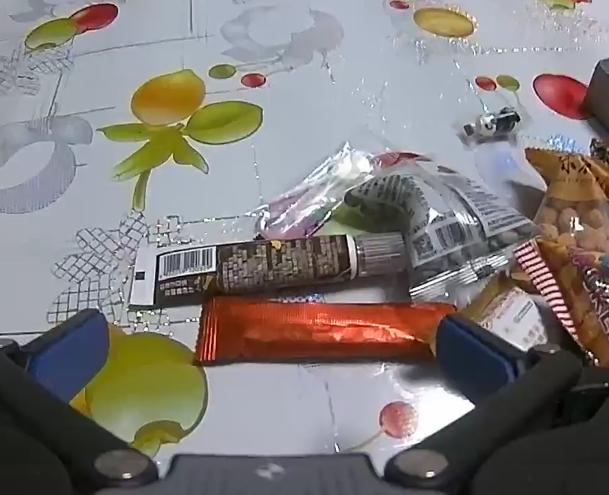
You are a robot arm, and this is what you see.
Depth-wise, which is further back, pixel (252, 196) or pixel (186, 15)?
Pixel (186, 15) is farther.
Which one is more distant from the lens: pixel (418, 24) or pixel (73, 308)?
Pixel (418, 24) is the farther one.
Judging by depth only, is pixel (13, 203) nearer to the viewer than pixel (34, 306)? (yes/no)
No.
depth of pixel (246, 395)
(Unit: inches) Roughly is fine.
Roughly 8 inches.
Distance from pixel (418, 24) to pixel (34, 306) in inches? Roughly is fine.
14 inches or so.
